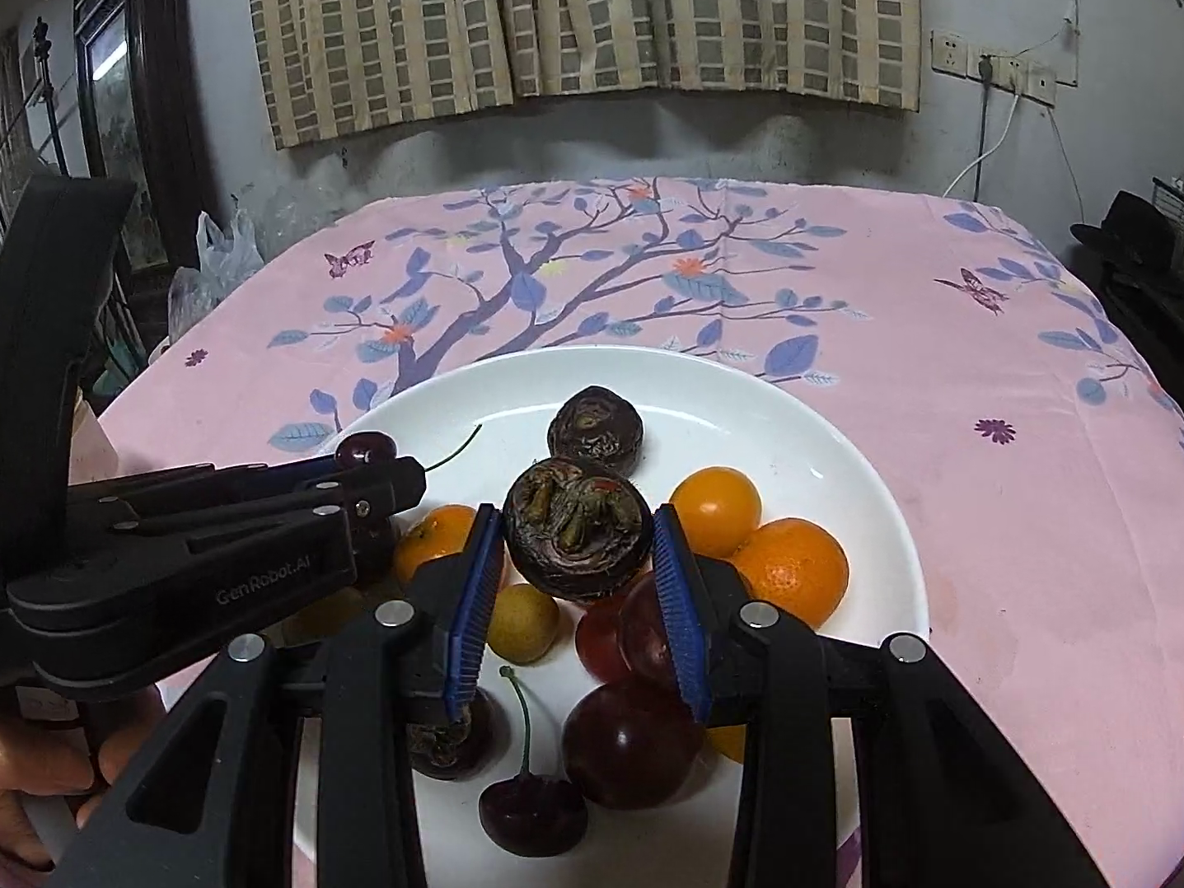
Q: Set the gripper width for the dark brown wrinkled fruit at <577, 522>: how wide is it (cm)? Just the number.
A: 3.6
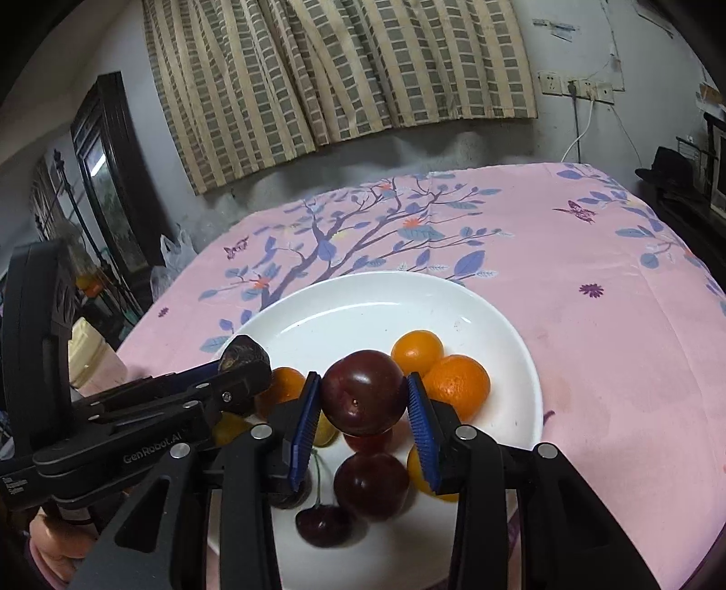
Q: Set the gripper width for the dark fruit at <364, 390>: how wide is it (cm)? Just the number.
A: 3.7
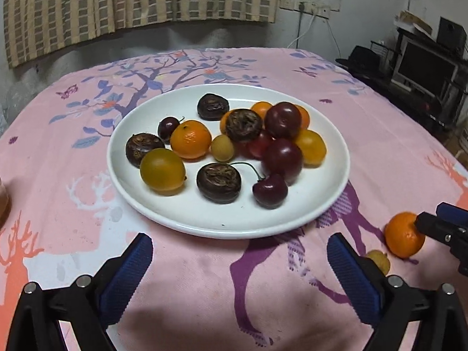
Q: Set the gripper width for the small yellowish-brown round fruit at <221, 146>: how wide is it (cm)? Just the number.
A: 2.3
